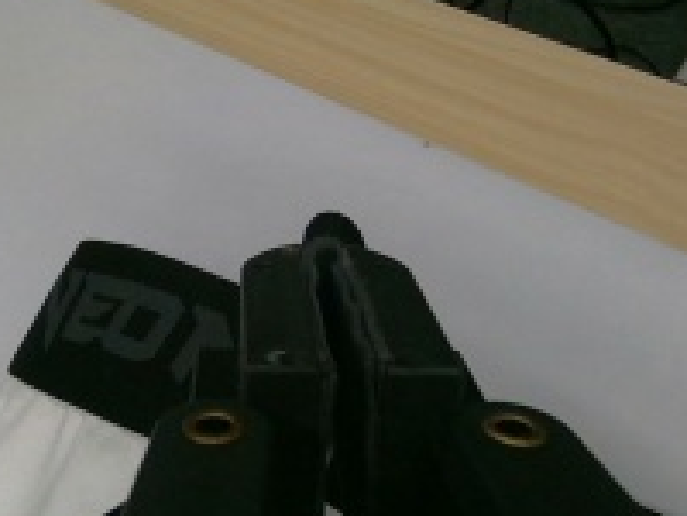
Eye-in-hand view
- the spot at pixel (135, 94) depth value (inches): 11.1
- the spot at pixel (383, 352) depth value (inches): 3.1
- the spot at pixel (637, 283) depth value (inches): 9.1
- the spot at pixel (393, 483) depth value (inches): 3.0
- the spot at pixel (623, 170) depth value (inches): 11.3
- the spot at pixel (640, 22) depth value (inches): 52.6
